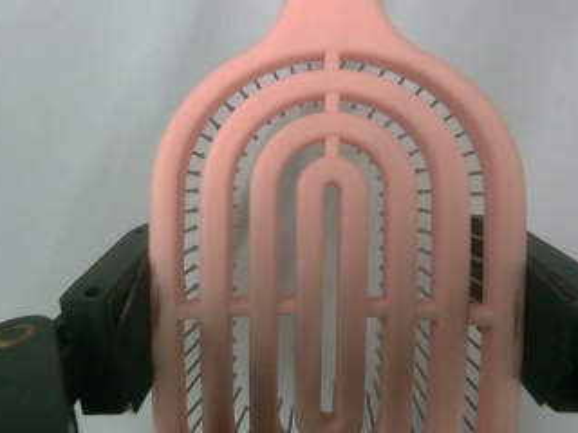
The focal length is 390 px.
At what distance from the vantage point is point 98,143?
14.3 centimetres

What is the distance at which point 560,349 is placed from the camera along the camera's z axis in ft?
0.217

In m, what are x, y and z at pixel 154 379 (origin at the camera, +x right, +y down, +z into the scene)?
(-0.027, 0.033, 0.079)

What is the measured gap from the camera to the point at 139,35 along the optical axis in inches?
5.68

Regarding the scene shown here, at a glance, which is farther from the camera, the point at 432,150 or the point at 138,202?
the point at 138,202

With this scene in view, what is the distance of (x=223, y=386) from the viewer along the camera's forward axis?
3.02 inches

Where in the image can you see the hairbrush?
(335, 244)

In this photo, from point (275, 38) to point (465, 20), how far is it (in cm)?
10.3

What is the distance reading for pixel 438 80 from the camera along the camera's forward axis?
3.19 inches

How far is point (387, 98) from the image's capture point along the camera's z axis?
7.7 cm

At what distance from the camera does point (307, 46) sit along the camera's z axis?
8.1 centimetres

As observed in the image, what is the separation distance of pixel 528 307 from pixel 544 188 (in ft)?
0.311

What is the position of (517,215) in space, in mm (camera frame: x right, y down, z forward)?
(44, 0, 76)

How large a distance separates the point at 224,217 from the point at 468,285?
0.049 meters

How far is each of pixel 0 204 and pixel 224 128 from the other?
11.4 centimetres

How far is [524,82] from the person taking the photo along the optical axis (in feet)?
0.489

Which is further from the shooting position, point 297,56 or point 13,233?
point 13,233
